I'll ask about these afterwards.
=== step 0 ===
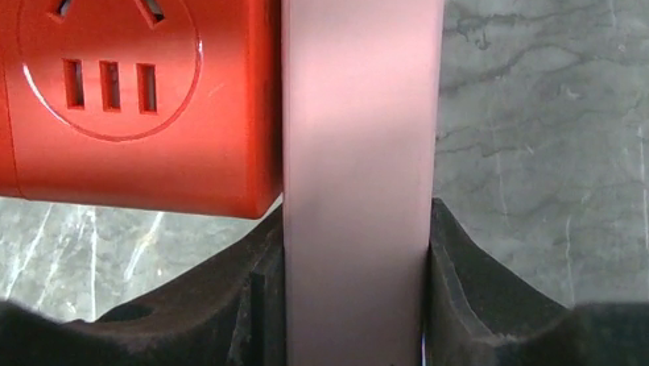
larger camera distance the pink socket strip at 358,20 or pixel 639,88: pixel 639,88
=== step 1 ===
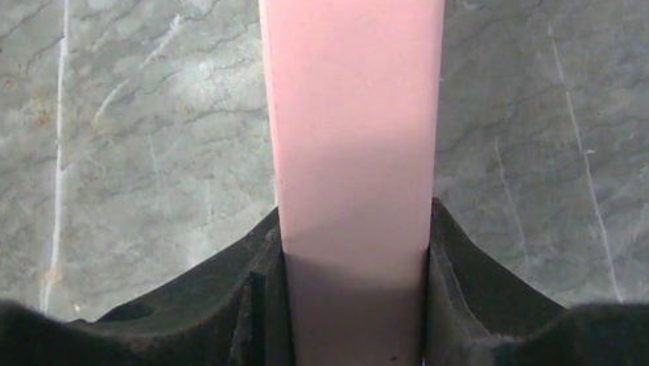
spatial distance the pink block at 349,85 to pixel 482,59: 73 millimetres
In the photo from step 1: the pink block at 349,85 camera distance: 97 millimetres
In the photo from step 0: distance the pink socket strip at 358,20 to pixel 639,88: 115 millimetres
